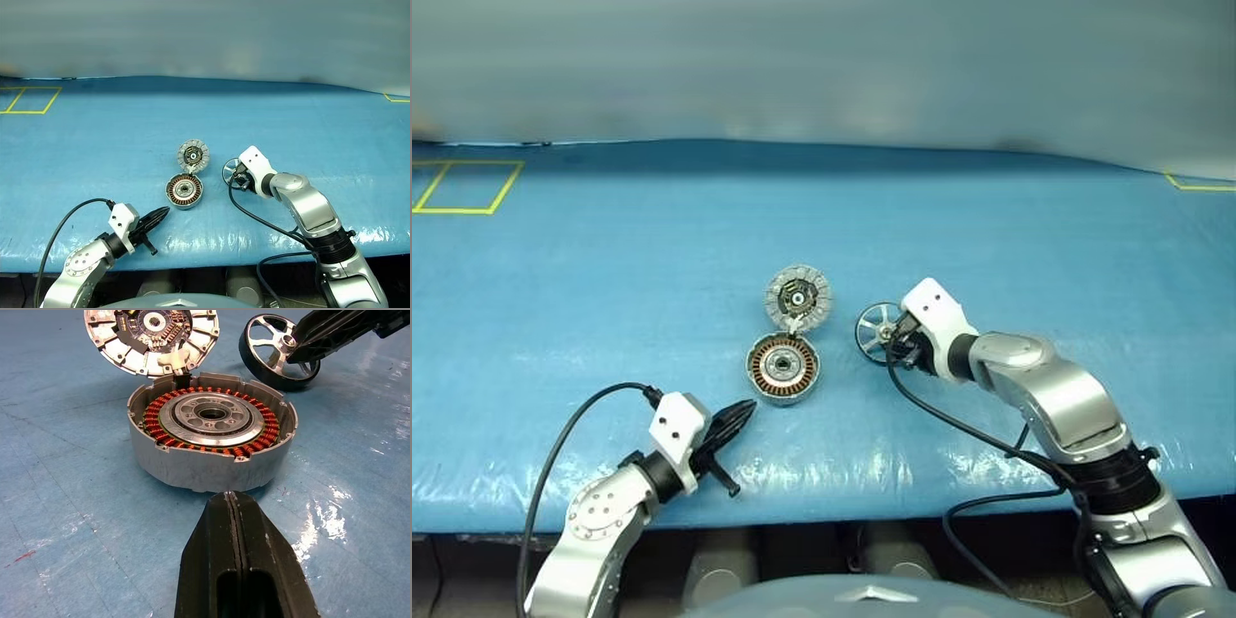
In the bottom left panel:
From the camera's viewpoint, the farther of pixel <65, 375> and the housing at <205, 474> is pixel <65, 375>.
Along the camera's viewing axis, pixel <91, 415> is 18.6 cm out.
Looking through the camera, pixel <56, 370> is about 23.6 cm away.
In camera coordinates, pixel <363, 557> has a depth of 11.5 cm.
The camera is separated from pixel <104, 443> by 16.4 cm.
The camera sees pixel <286, 561> at a depth of 6.4 cm.
Going straight from pixel <65, 375> to pixel <91, 415> covers 7.8 cm.
Pixel <140, 489> sits 13.7 cm from the camera.
